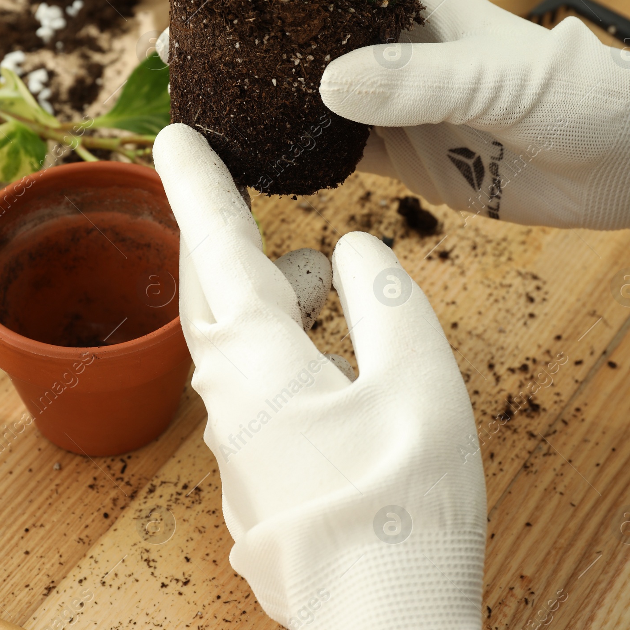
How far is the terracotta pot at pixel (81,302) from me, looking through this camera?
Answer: ~515 millimeters
